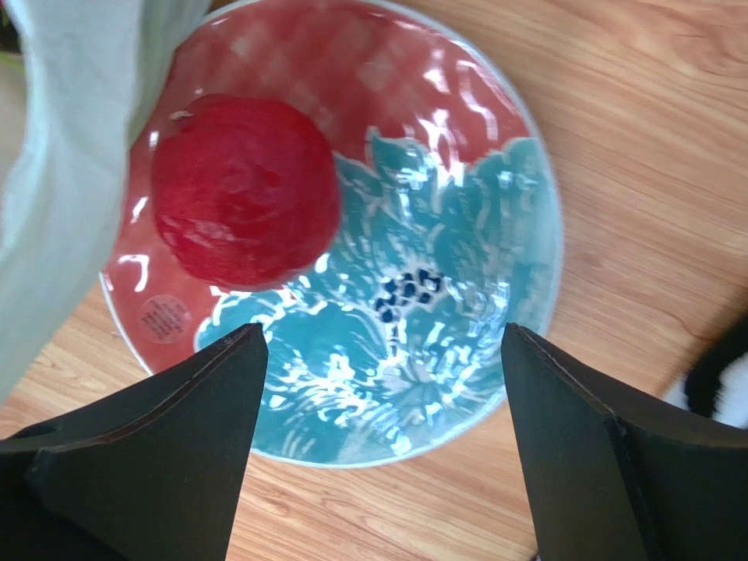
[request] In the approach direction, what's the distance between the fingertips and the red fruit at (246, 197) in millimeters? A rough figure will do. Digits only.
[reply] 46
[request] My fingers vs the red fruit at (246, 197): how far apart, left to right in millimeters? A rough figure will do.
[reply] left 45
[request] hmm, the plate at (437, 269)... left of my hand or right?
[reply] right
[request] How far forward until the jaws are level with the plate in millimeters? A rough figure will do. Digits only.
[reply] 71
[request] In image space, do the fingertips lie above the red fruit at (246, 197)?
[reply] no
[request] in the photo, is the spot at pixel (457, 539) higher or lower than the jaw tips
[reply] lower
